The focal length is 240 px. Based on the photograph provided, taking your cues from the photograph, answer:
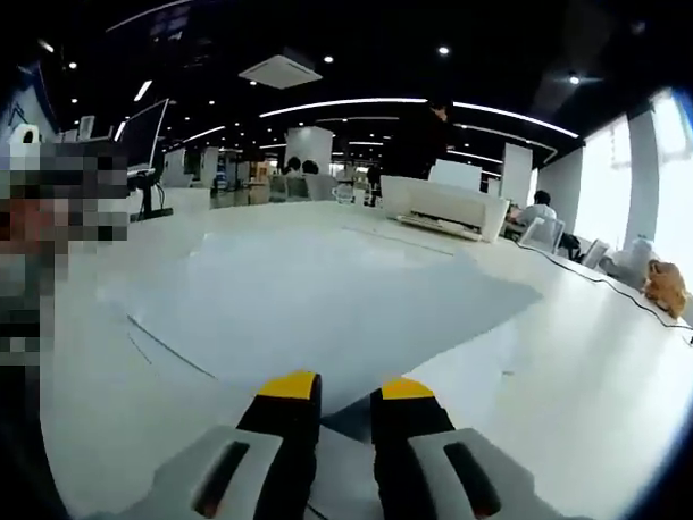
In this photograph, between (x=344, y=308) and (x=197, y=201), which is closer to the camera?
(x=344, y=308)

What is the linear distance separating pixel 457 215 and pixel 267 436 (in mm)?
785

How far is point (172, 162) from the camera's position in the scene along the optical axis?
103.76 inches

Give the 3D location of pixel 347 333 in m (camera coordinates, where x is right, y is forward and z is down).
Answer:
(0.000, 0.164, 0.052)

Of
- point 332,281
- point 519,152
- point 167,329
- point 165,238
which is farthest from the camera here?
point 519,152

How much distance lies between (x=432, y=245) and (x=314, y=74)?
343.6cm

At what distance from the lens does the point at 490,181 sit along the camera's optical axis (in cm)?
492.1

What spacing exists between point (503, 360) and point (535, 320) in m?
0.112

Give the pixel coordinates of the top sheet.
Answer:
(322, 309)

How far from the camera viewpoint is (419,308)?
0.697ft

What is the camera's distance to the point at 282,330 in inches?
6.20

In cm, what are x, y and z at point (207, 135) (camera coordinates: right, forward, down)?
(-331.6, 446.1, -301.2)

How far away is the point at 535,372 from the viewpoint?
0.403 feet

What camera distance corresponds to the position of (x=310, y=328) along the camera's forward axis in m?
0.165

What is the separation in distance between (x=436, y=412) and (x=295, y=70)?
3.683 metres

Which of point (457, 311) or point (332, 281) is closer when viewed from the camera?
point (457, 311)

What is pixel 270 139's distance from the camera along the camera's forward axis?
505.5 centimetres

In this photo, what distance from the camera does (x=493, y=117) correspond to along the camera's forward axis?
135.45 inches
